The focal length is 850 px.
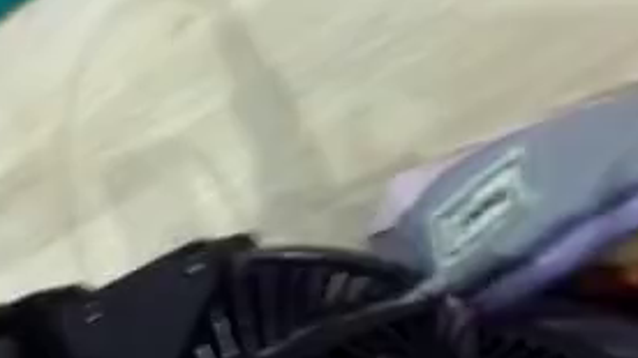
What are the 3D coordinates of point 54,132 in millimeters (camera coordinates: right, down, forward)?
(-131, -22, 455)

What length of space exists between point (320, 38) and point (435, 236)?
0.410 feet

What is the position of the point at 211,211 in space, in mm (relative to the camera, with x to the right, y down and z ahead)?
(-48, 15, 396)

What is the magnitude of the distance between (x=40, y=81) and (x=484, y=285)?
315 millimetres

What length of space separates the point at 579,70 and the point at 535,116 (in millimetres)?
22

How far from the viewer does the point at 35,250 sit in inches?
18.97

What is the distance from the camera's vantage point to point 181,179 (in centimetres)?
40.5

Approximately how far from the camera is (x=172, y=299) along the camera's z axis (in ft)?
0.800

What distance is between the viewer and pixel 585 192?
7.56 inches

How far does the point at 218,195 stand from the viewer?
39.2 centimetres

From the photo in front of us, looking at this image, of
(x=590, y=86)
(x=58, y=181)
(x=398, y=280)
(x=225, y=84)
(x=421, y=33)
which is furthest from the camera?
(x=58, y=181)

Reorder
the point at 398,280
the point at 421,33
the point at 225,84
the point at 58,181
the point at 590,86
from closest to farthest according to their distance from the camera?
the point at 398,280
the point at 590,86
the point at 421,33
the point at 225,84
the point at 58,181

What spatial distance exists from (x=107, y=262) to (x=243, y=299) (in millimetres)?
220

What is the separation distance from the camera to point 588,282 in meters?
0.228

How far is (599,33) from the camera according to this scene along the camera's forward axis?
272mm

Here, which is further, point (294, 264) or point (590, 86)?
point (590, 86)

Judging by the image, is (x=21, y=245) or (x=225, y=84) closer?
(x=225, y=84)

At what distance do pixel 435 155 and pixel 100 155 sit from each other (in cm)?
19.1

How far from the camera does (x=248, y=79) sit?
0.370 meters

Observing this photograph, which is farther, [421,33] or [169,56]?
[169,56]

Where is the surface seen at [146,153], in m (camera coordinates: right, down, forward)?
(-0.079, -0.011, 0.416)

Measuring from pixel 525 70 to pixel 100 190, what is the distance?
0.780 ft

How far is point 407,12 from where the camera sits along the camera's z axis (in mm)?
316
